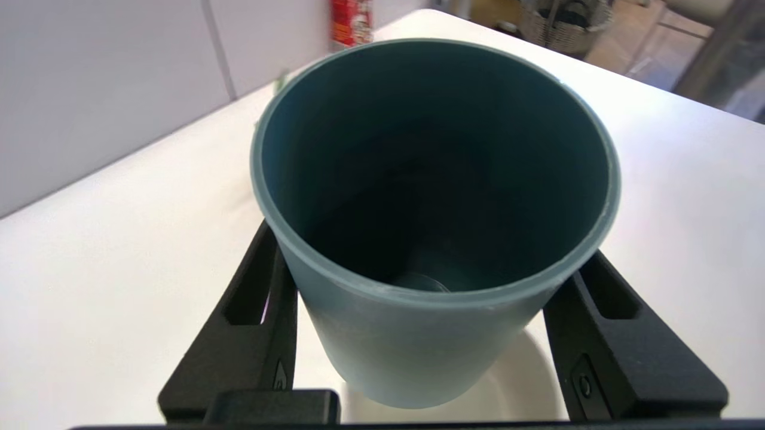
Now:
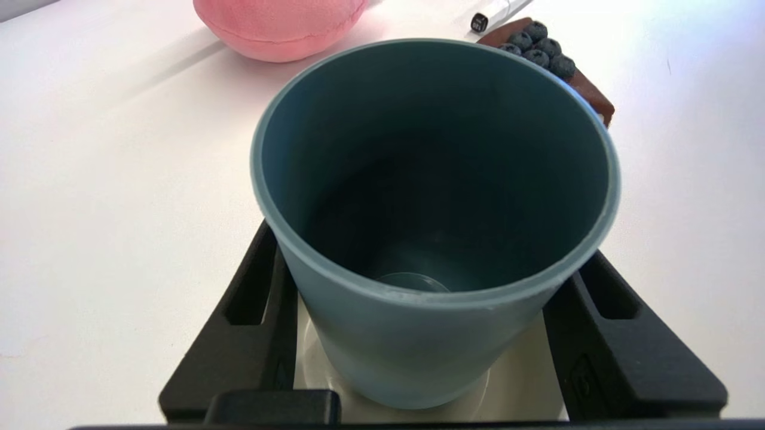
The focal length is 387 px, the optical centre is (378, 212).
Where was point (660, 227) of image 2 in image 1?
hidden
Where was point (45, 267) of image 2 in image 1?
[166, 343]
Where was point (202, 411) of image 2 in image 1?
on the gripper
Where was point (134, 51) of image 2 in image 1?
[214, 163]
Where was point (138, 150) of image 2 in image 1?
[227, 248]
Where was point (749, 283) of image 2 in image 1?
[705, 351]
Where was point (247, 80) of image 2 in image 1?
hidden
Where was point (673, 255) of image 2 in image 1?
hidden
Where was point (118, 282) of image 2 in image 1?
hidden
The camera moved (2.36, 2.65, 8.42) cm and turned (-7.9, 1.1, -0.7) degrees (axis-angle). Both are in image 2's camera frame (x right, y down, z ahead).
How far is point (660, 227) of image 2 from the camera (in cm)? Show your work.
Same point in image 1: hidden, so can't triangulate
Estimated depth ≈ 25.0 cm
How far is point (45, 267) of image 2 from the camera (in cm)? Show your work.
Same point in image 1: (166, 343)
Lens distortion: small
Corrected for the turn = (166, 343) rotated by (7.9, -1.1, 0.7) degrees = (163, 284)
Disparity in x = 163 − 45 = 118 px
Pixels from centre = 163 − 378 = -215 px
Depth = (focal length × move right − pixels from centre × move ahead) ÷ disparity = (387 × 2.36 − (-215) × 8.42) ÷ 118 = (913.32 − (-1810.3)) ÷ 118 = 2723.62 ÷ 118 = 23.1 cm
